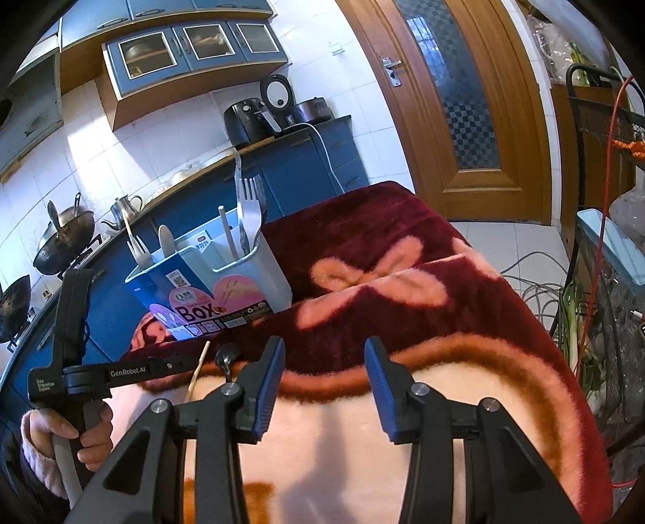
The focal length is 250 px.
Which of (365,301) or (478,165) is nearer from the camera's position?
(365,301)

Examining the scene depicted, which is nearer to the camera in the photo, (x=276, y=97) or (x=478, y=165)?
(x=478, y=165)

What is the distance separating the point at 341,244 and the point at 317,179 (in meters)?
0.922

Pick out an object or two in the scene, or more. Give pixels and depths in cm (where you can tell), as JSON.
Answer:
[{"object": "wooden door", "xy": [456, 101], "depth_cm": 87.2}, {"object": "wire rack", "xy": [605, 282]}, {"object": "chopstick", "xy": [198, 369], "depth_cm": 22.6}]

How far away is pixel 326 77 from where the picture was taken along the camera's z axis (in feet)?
3.698

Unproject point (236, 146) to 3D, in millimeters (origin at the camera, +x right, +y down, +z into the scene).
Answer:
(-442, -674, 1067)

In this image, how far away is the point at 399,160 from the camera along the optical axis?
1.307 m

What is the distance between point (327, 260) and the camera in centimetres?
30.9

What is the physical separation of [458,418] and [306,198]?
1.120 meters

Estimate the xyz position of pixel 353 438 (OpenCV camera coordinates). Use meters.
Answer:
(0.018, 0.094, 0.125)

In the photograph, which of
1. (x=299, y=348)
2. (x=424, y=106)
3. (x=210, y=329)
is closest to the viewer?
(x=299, y=348)

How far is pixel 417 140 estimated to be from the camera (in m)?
1.134

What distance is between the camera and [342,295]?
0.779ft

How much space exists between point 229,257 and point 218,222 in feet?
0.148

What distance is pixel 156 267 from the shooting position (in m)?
0.214

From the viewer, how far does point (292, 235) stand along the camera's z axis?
0.435 m

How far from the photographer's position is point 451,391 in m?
0.123

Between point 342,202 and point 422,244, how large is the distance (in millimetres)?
243
